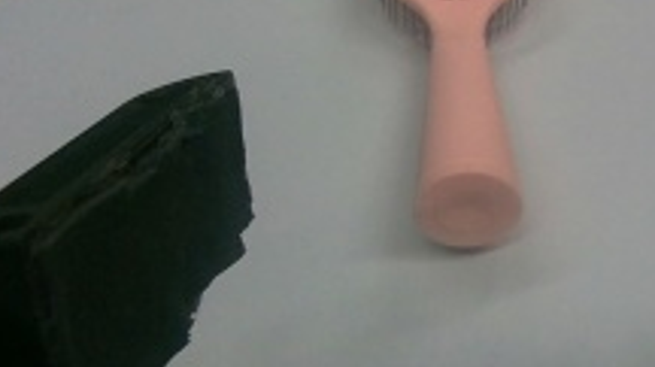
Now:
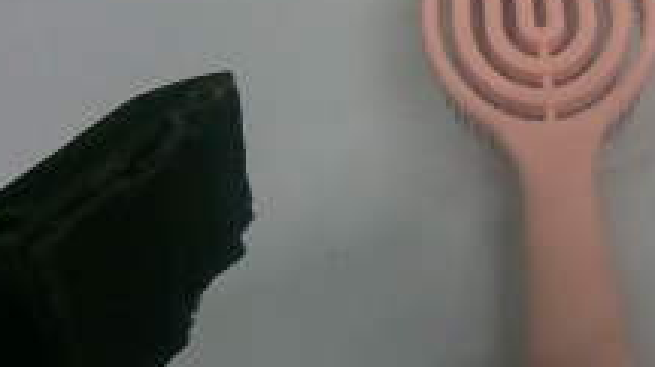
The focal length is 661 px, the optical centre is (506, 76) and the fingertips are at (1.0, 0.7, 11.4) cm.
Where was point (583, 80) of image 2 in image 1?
out of view
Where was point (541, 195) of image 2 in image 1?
[445, 34]
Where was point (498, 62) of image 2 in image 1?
out of view
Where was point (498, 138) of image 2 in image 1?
[418, 11]
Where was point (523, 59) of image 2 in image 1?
out of view
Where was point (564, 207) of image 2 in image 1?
[461, 39]
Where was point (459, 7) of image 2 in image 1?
out of view
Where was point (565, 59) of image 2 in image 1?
out of view
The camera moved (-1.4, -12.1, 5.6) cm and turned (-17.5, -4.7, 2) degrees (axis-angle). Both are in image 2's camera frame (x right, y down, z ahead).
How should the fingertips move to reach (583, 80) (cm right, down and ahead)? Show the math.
In image 1: out of view, so can't triangulate
Estimated depth ≈ 19.0 cm
Right of the camera = (x - centre x) * depth / focal length = (583 - 506) * 19.0 / 661 = 2.2 cm
Down from the camera = (y - centre y) * depth / focal length = (80 - 76) * 19.0 / 661 = 0.1 cm
From the fingertips = (right, down, depth) - fingertips = (2.2, 0.1, 19.0) - (1.0, 0.7, 11.4) = (1.2, -0.6, 7.6) cm
Between the fingers? no
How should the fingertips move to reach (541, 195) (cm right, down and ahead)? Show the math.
In image 1: (445, 34)
Lens distortion: small
With the camera's turn undone = (445, 34) rotated by (17.5, 4.7, -2) degrees = (492, -178)
Disparity in y = -178 - 195 = -373 px
Pixels from centre = -178 - 76 = -254 px
Depth = (focal length * move down - pixels from centre * move ahead) / disparity = (661 * (-12.1) - (-254) * 5.6) / (-373) = (-7998.1 - (-1422.4)) / (-373) = -6575.7 / (-373) = 17.6 cm
Right of the camera = (x - centre x) * depth / focal length = (541 - 506) * 17.6 / 661 = 0.9 cm
Down from the camera = (y - centre y) * depth / focal length = (195 - 76) * 17.6 / 661 = 3.2 cm
From the fingertips = (right, down, depth) - fingertips = (0.9, 3.2, 17.6) - (1.0, 0.7, 11.4) = (-0.1, 2.5, 6.2) cm
Between the fingers? no
